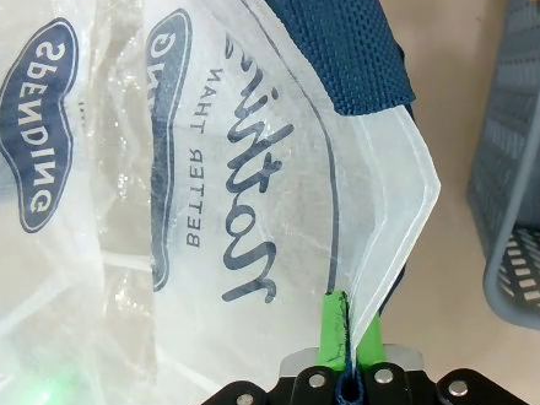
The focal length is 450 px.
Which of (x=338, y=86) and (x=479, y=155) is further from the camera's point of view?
(x=479, y=155)

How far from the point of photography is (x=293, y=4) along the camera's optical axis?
0.118 m

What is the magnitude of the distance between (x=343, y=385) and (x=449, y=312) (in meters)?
0.242

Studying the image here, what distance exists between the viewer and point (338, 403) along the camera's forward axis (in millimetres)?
97

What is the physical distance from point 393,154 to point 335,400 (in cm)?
6.8

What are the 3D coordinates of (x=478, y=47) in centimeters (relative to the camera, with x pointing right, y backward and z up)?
(13.7, -26.6, 10.7)

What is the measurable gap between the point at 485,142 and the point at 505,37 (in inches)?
2.85

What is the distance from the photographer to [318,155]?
0.437ft

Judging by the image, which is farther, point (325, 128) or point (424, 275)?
point (424, 275)

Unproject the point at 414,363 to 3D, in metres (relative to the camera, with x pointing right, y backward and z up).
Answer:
(0.038, -0.109, -0.043)

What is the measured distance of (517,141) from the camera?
0.583 ft

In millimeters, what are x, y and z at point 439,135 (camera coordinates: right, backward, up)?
(115, -289, 47)

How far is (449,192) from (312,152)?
0.196m

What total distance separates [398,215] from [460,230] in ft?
0.665

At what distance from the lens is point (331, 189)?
13.2cm

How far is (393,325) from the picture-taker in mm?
330

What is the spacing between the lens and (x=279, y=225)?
0.142 metres

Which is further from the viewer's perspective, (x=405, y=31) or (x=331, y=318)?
(x=405, y=31)

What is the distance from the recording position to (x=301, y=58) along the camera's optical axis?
129mm

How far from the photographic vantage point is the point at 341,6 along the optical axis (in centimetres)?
11.6
